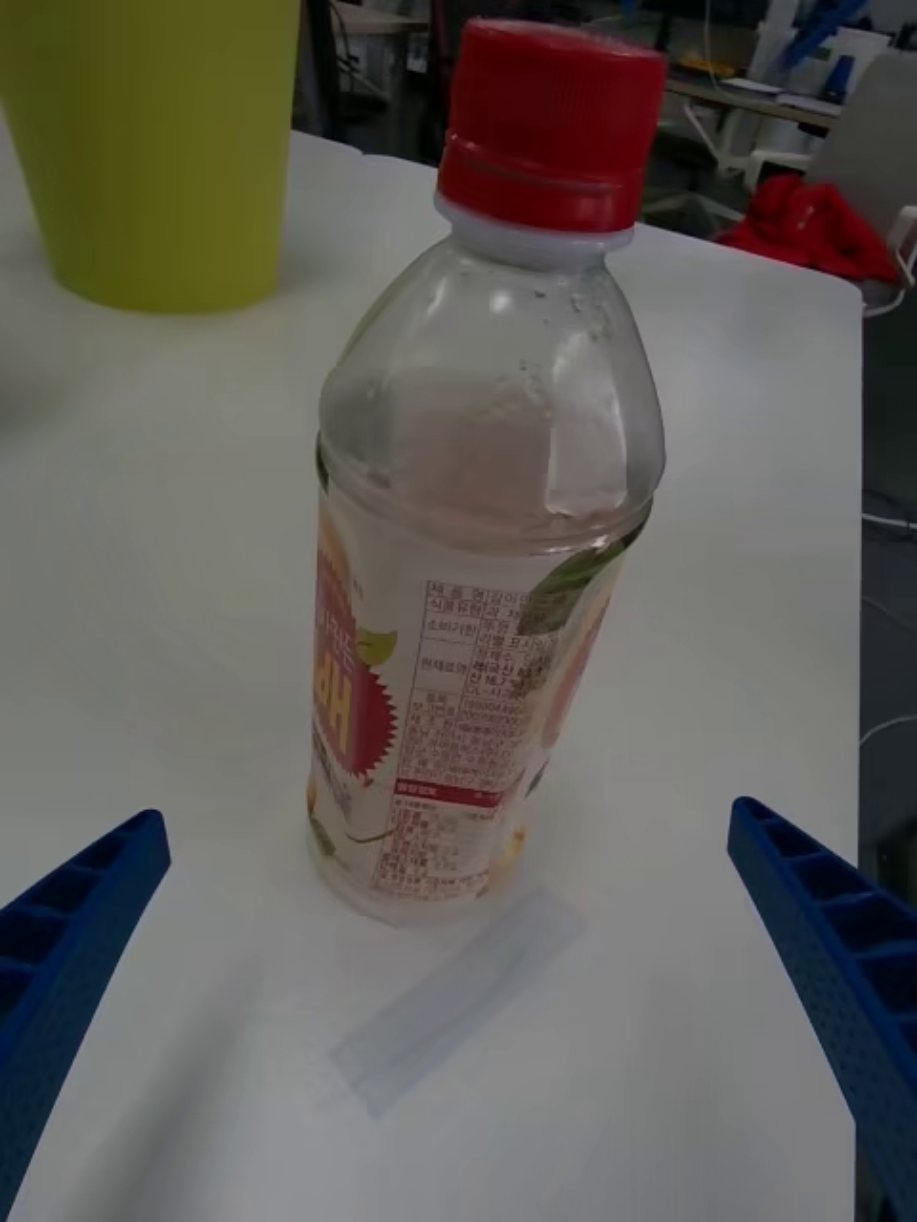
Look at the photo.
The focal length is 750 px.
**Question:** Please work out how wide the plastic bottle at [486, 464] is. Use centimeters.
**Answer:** A grasp on the plastic bottle at [486, 464] requires a jaw opening of about 6.2cm.

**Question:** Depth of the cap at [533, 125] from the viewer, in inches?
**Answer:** The camera sees the cap at [533, 125] at a depth of 4.0in.

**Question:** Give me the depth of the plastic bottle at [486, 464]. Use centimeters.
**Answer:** The camera is separated from the plastic bottle at [486, 464] by 12.2cm.

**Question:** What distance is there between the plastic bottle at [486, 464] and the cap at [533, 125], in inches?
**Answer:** Measured in 3D, the distance from the plastic bottle at [486, 464] to the cap at [533, 125] is 1.9in.

